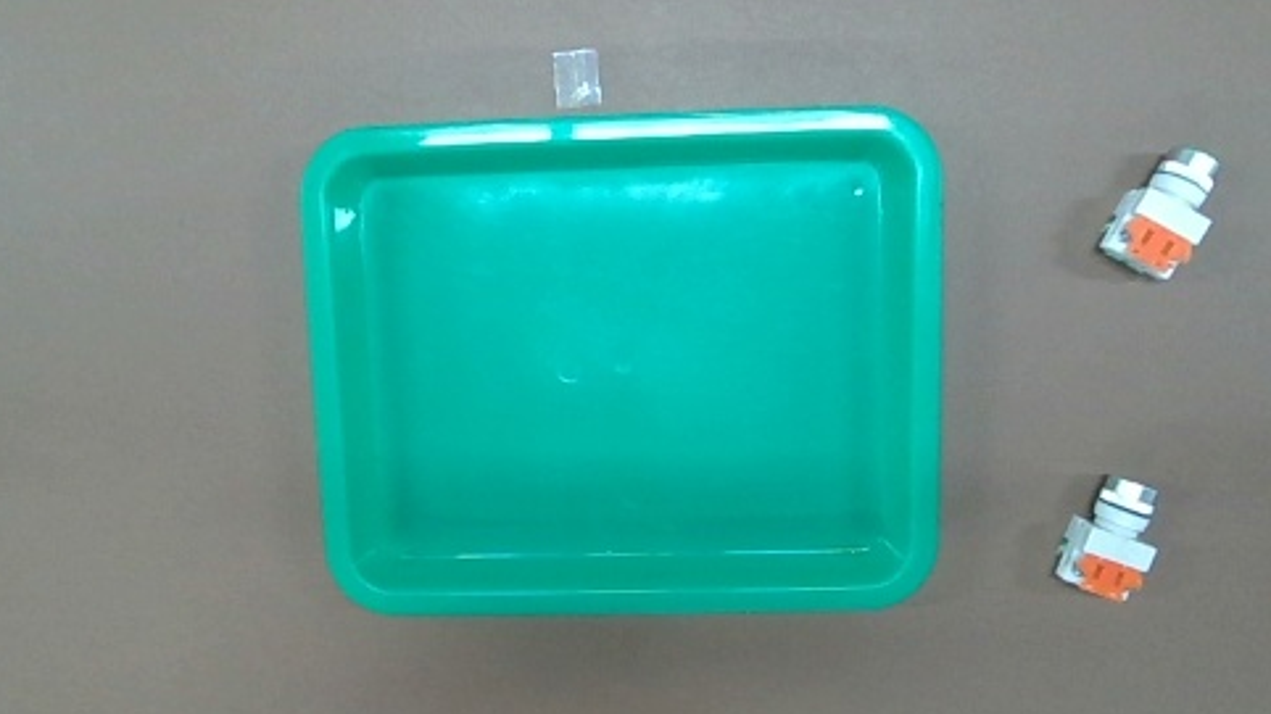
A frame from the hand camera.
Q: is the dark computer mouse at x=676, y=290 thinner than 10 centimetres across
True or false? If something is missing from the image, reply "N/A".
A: N/A
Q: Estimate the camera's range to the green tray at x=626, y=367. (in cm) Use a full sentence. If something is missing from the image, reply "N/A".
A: Relative to the camera, the green tray at x=626, y=367 sits at a depth of 57.4 centimetres.
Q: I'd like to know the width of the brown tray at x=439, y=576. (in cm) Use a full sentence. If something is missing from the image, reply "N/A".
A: N/A
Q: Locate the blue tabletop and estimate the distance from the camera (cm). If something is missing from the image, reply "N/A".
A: N/A
